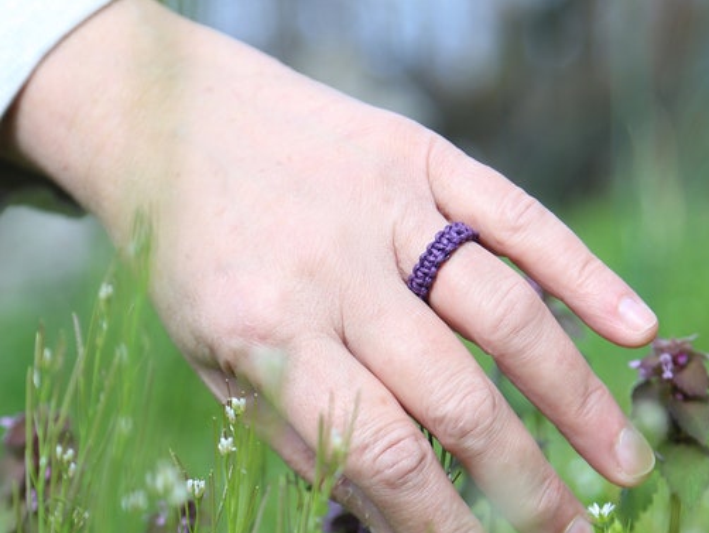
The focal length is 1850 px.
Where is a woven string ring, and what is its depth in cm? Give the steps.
Location: (438, 256)
Edges: (413, 290), (465, 224)
Apparent size = √((465 − 413)² + (290 − 224)²) = 84 px
Actual size ≈ 1.9 cm
Depth = focal length × actual size ÷ apparent size = 1850 × 1.9 ÷ 84 = 41.8 cm
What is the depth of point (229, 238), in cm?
41.8
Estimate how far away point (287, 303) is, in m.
0.406
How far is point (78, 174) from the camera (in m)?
0.458
